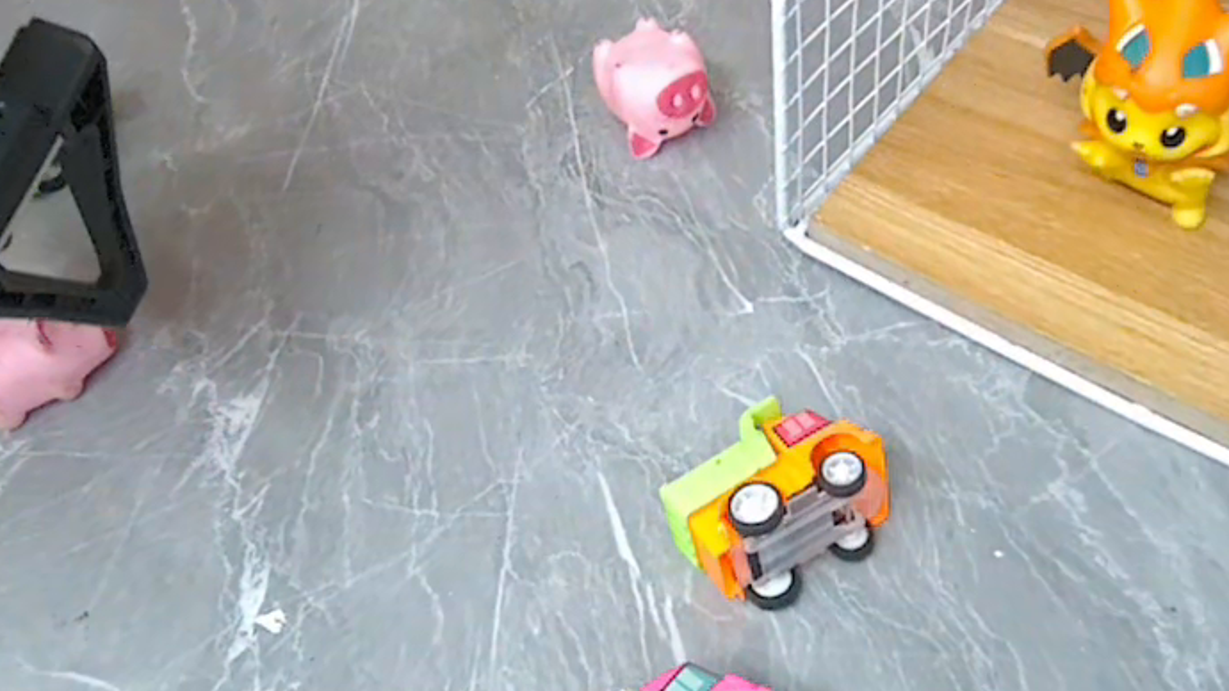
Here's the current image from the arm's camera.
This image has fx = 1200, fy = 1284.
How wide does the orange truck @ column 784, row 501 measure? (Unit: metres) 0.049
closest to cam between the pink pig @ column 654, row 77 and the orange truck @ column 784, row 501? orange truck
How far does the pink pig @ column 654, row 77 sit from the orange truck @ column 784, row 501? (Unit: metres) 0.149
